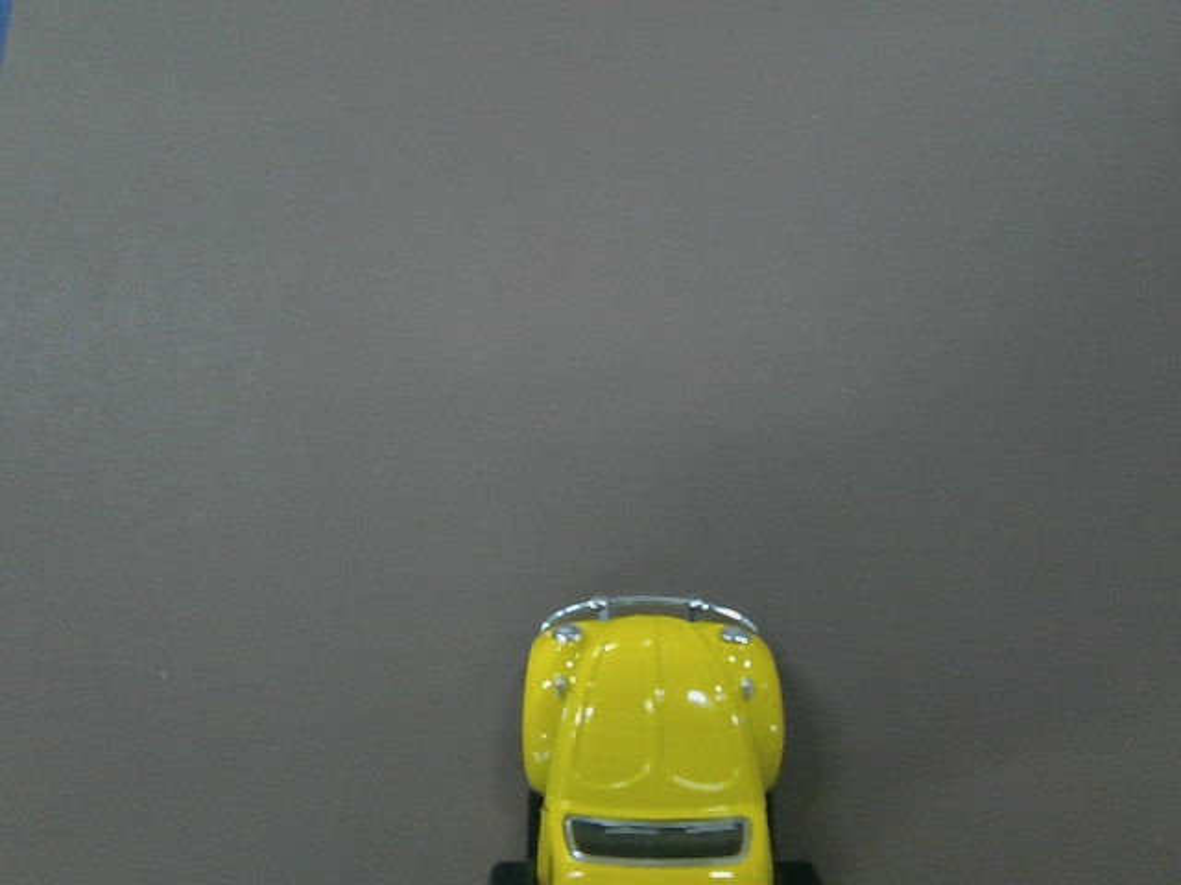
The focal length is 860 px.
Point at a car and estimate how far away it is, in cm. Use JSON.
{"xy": [654, 723], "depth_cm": 13.4}
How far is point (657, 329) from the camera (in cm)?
20.1
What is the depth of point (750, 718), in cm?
14.2
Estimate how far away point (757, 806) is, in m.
0.13
